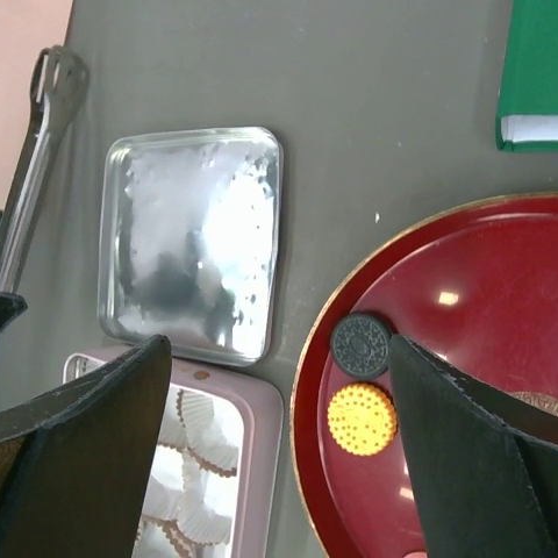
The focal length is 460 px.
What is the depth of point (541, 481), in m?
0.062
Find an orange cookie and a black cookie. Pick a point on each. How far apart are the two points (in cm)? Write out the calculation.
Orange cookie: at (362, 419), depth ≈ 30.6 cm
Black cookie: at (362, 344), depth ≈ 30.3 cm
Offset in the image plane ≈ 5.1 cm
Depth offset = 30.6 - 30.3 = 0.3 cm
Total distance = sqrt(offset in the image plane^2 + depth offset^2) = sqrt(5.1^2 + 0.3^2) = 5.1 cm
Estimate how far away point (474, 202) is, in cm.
26.2
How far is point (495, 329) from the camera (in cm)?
27.9
